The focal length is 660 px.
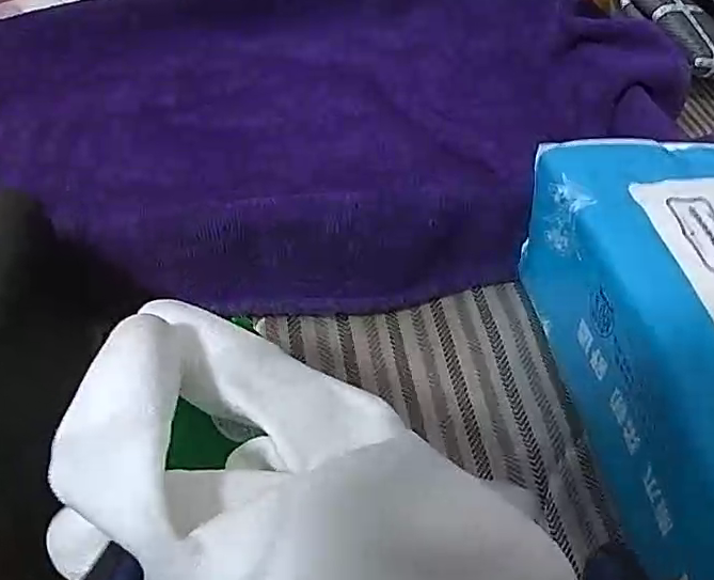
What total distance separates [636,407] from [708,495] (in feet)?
0.11

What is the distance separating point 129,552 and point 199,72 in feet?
0.88

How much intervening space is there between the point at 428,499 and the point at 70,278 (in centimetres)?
12.9

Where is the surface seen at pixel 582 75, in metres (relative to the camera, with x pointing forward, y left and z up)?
(0.286, -0.104, 0.104)

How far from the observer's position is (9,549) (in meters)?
0.11

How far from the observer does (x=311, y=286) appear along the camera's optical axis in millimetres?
206

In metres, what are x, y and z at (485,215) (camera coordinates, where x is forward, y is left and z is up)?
(0.204, -0.040, 0.024)

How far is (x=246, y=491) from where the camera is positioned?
99mm

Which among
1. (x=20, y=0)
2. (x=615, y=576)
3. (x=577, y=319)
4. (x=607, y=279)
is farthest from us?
(x=20, y=0)

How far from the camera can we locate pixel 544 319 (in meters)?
0.20

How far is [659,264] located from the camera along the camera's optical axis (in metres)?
0.15

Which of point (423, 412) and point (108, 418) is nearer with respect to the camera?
point (108, 418)

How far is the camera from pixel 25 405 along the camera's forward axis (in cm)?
13.7

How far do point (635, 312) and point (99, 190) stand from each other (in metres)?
0.20

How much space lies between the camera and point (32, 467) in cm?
13.4

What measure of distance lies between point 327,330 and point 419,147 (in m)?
0.10

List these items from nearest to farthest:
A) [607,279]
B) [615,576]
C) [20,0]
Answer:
[615,576], [607,279], [20,0]

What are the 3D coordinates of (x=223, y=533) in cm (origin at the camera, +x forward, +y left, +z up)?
(9.2, 2.0, -3.6)

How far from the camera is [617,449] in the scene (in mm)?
162

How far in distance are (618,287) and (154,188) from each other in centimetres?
17.8

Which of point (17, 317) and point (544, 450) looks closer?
point (17, 317)

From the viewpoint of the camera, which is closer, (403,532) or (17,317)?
(403,532)

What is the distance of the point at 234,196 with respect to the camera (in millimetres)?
246
